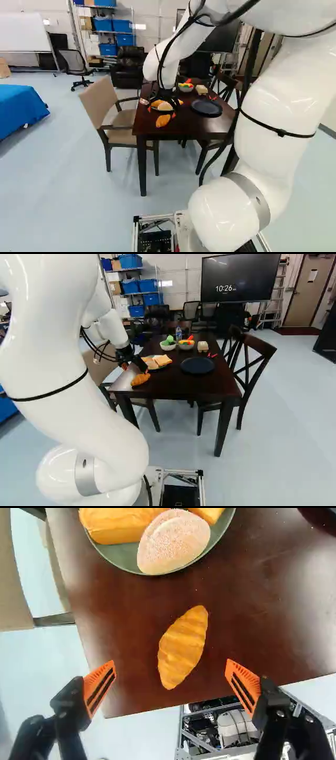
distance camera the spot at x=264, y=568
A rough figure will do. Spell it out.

two hundred eighteen millimetres

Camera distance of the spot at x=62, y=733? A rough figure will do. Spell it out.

ninety millimetres

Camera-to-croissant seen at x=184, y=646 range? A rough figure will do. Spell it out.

two hundred two millimetres

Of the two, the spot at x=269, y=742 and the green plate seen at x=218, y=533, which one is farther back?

the green plate seen at x=218, y=533

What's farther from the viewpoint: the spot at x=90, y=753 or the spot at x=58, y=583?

the spot at x=90, y=753

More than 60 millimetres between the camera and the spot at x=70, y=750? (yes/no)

yes

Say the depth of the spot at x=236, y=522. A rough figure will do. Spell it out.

two hundred nineteen millimetres

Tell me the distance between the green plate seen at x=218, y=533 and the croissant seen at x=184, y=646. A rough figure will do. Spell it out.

one hundred seventy-eight millimetres

